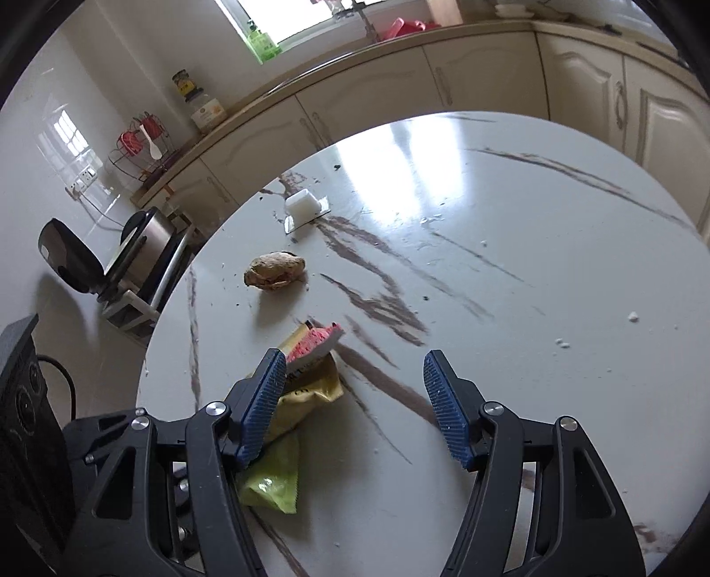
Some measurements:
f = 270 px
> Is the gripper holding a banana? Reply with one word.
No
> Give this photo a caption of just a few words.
Gripper over littered marble-patterned table
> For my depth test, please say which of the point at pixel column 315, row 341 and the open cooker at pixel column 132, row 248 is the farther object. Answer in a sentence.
Checking the point at pixel column 315, row 341 against the open cooker at pixel column 132, row 248, the farther from the camera turns out to be the open cooker.
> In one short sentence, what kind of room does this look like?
It looks like a kitchen.
